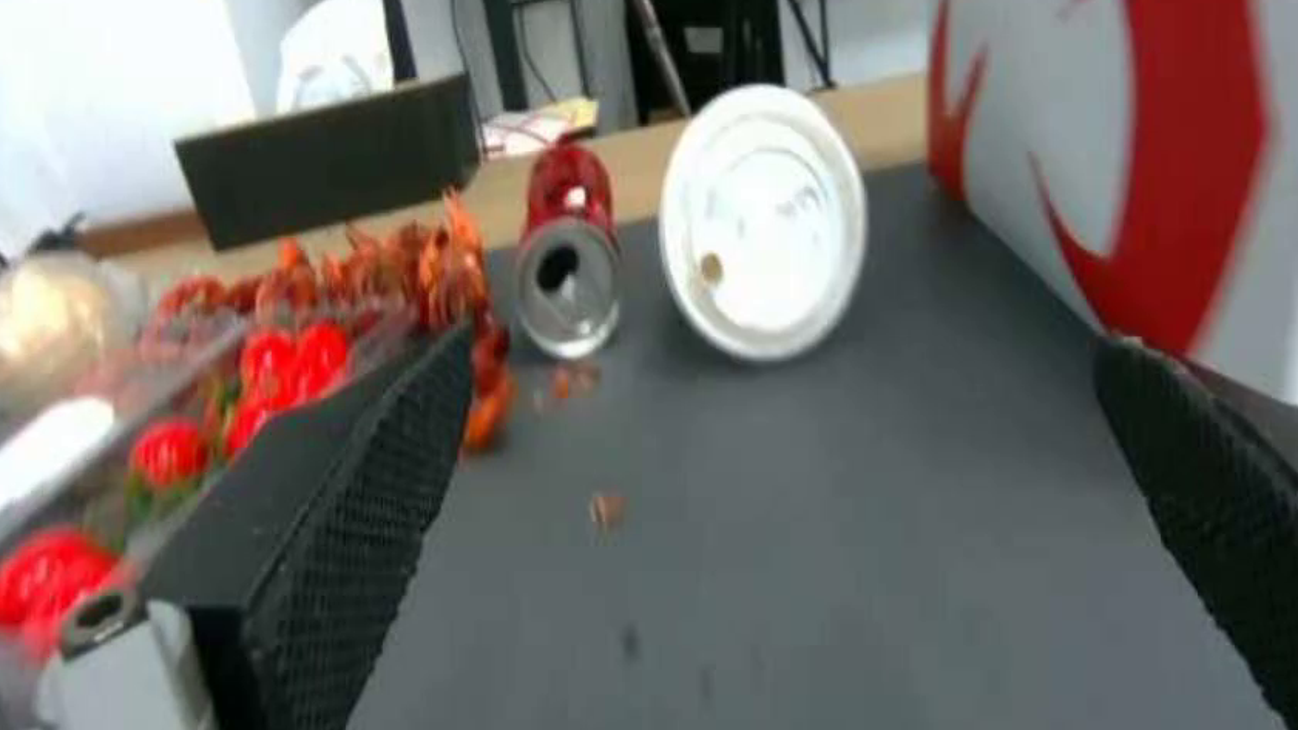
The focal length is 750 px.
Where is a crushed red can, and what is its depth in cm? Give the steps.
Pixel: (570, 263)
Endpoints: (517, 251), (619, 251)
Apparent size = 619 - 517 = 102 px
Actual size ≈ 5.1 cm
Depth = focal length * actual size / apparent size = 750 * 5.1 / 102 = 37.5 cm
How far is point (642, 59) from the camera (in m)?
2.704
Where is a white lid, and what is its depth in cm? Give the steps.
Pixel: (764, 190)
Endpoints: (659, 223), (866, 223)
Apparent size = 866 - 659 = 207 px
Actual size ≈ 9.2 cm
Depth = focal length * actual size / apparent size = 750 * 9.2 / 207 = 33.3 cm
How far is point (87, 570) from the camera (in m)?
0.259
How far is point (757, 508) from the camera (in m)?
0.267
